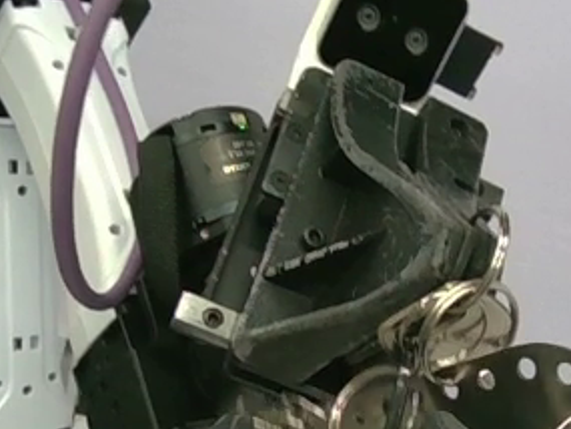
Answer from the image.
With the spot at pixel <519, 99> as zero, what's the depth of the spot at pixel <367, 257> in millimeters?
About -598 millimeters
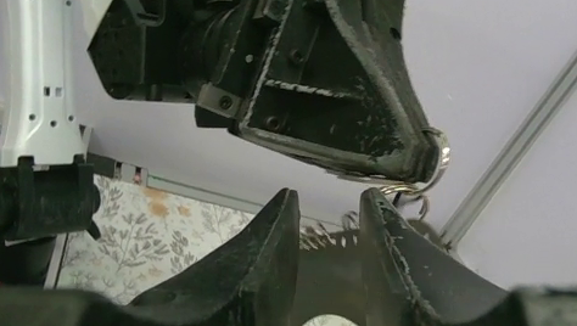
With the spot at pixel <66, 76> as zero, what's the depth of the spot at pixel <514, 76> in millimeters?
About 404 millimeters
